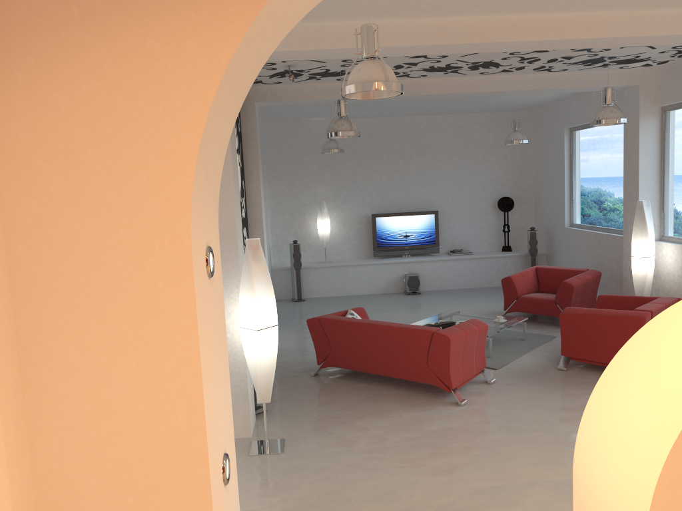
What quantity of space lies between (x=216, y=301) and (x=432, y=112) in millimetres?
10131

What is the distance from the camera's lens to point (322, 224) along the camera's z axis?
11.8 meters

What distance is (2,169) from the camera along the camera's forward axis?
1585mm

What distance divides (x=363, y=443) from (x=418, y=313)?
5.02m

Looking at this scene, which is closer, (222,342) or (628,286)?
(222,342)

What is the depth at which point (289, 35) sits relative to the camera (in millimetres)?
4855

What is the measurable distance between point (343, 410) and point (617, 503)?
12.9 ft

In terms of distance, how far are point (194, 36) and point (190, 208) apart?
459mm

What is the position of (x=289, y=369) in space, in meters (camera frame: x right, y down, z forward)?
(-0.62, 1.38, 7.13)

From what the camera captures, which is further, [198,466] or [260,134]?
[260,134]

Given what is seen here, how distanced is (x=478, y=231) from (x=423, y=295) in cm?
203

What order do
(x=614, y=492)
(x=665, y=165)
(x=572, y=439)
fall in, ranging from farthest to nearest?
(x=665, y=165)
(x=572, y=439)
(x=614, y=492)

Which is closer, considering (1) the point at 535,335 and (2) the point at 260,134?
(1) the point at 535,335

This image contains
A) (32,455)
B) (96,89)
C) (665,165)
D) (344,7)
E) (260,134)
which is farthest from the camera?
(260,134)

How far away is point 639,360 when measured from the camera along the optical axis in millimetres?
2128

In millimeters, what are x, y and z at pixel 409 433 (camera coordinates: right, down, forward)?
(600, 1550, 5140)

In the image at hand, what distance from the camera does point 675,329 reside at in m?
2.11

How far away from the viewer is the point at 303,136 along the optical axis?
11.9 meters

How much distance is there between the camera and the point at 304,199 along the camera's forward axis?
12.1m

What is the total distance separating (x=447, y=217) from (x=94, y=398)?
1107 centimetres

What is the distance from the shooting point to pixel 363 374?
679cm

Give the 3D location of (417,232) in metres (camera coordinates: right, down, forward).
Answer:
(1.55, -0.47, 12.03)

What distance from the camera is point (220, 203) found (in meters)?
4.98
